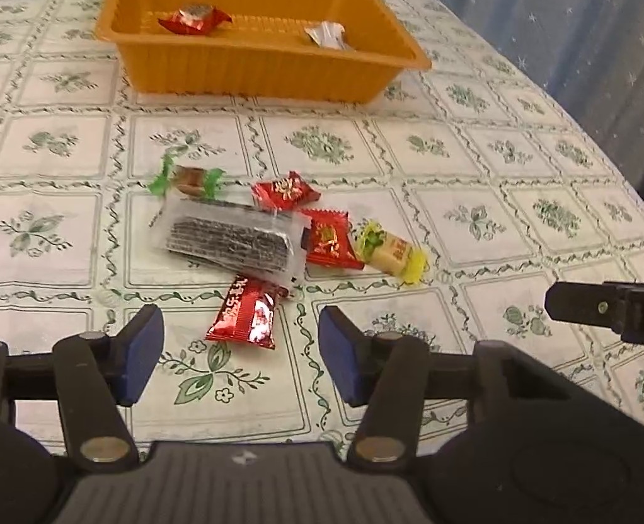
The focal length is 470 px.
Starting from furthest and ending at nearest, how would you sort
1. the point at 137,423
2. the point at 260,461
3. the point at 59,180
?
the point at 59,180
the point at 137,423
the point at 260,461

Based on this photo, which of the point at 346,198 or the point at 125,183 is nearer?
the point at 125,183

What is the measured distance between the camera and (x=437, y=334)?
272 mm

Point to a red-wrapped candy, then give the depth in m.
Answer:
[194, 19], 0.388 m

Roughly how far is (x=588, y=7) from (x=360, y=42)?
770mm

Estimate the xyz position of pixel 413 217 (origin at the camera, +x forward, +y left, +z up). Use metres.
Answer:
(0.329, -0.065, 0.030)

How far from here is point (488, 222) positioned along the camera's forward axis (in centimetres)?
34.6

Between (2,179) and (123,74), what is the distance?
158 millimetres

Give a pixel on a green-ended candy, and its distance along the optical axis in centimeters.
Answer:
[189, 179], 28.0 centimeters

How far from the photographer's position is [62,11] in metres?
0.412

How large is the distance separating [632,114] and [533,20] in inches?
18.37

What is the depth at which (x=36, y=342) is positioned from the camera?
0.202 m

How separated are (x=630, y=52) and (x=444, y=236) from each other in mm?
1118

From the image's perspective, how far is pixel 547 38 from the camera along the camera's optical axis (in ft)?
2.904

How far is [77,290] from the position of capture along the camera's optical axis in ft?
0.745

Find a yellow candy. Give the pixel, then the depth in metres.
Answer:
(389, 253), 0.288 metres

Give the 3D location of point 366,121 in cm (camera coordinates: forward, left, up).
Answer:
(39.7, -4.1, 12.1)

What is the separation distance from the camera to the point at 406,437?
0.069 metres

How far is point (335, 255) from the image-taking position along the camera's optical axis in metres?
0.269

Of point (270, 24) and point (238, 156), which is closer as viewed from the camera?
point (238, 156)

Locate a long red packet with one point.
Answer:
(247, 313)

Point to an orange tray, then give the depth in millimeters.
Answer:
[256, 72], 349 millimeters
